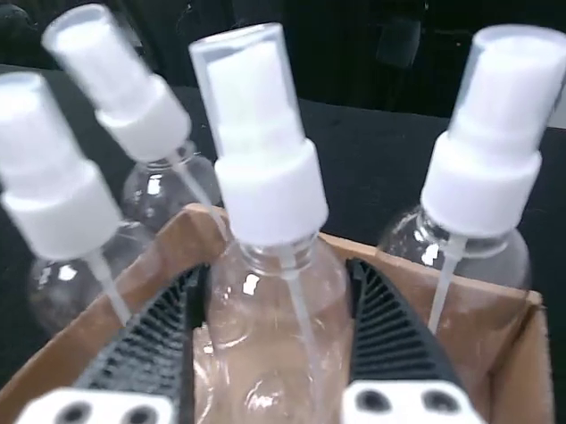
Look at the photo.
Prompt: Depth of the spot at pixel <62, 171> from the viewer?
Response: The spot at pixel <62, 171> sits about 9.2 centimeters away.

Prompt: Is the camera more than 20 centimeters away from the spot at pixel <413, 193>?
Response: yes

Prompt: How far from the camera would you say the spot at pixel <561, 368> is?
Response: Depth: 17.9 centimeters.

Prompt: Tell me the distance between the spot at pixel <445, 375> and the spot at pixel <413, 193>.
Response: 19.1 centimeters

